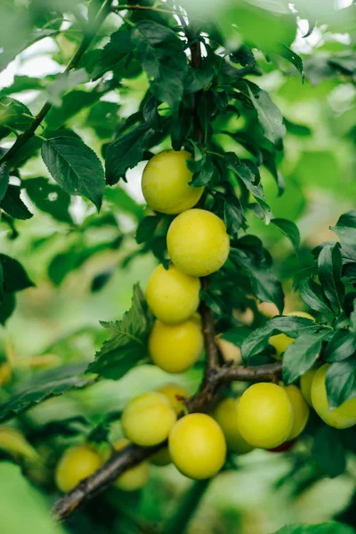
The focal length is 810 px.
open gripper how much for the unripe fruit at (198,242) (inches)? Leave out the unit.
1.4

How wide does the hand have to open to take the green leaf at (125,340) (inches)? Leave out the unit.
1.2

Tell me the distance from the viewpoint to the unripe fruit at (198,242). I need it in inches. Leave out the unit.
15.9

Tell me how long the cluster of yellow plum at (186,257) is, end to end. I need it in inches. Leave out the unit.
4.5

What's the distance from my viewpoint to the cluster of yellow plum at (186,257) (inches)? Leave out the unit.
16.3

